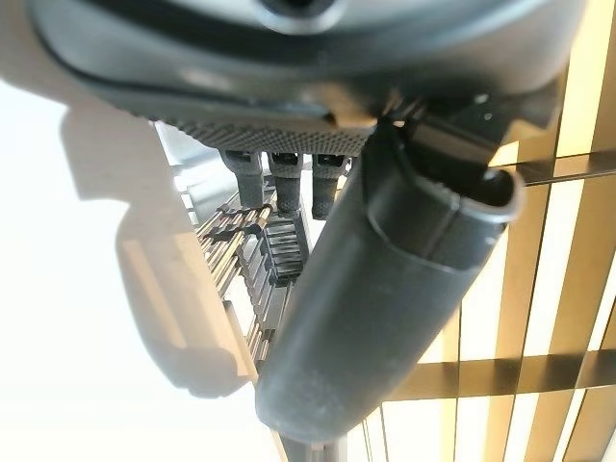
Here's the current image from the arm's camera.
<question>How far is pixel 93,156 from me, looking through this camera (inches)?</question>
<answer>3.4in</answer>
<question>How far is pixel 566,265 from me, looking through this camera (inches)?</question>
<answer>32.6in</answer>
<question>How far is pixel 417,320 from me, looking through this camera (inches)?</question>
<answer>2.4in</answer>
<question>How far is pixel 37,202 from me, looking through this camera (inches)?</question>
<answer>3.0in</answer>
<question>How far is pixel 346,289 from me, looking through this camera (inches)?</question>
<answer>2.4in</answer>
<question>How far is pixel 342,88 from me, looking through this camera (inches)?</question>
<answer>1.9in</answer>
